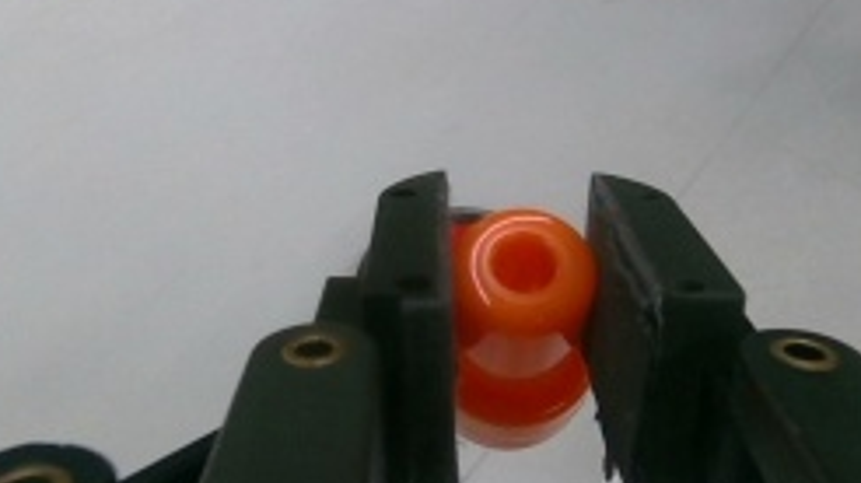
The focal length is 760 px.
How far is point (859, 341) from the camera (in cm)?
25.1
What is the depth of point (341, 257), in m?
0.25
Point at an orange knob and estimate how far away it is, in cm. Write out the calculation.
Pixel: (523, 260)
Endpoints: (525, 211), (525, 446)
Span in pixels = 446 - 211 = 235 px
True span ≈ 3.5 cm
Depth = focal length · true span / span in pixels = 760 · 3.5 / 235 = 11.3 cm
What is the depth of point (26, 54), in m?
0.29
